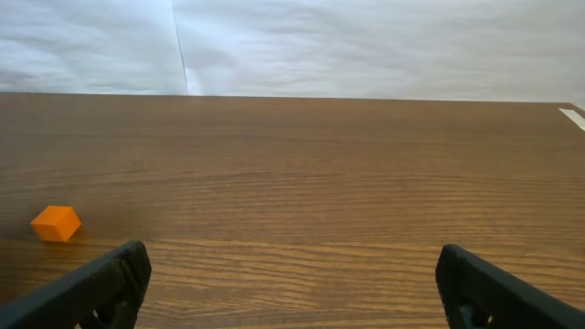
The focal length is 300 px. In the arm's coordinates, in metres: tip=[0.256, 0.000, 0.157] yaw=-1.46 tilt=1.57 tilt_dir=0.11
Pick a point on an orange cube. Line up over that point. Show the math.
Orange cube: at (56, 224)
Going straight down, the gripper lands: below the image
Gap right in the image ~ -0.248 m
Gap up in the image ~ 0.133 m
Image right, in the arm's axes = (cos(yaw), sin(yaw)) = (cos(-1.46), sin(-1.46)) = (0.111, -0.994)
Image up, in the arm's axes = (-sin(yaw), cos(yaw)) = (0.994, 0.111)
Move = gap right * image right + gap up * image up = -0.248 * (0.111, -0.994) + 0.133 * (0.994, 0.111) = (0.105, 0.261) m
Goal = tip + move = (0.256, 0.000) + (0.105, 0.261) = (0.361, 0.261) m
Length of the move = sqrt(0.105**2 + 0.261**2) = 0.281 m
Lined up before moving (within 0.02 m)? 0.281 >= 0.02, so no
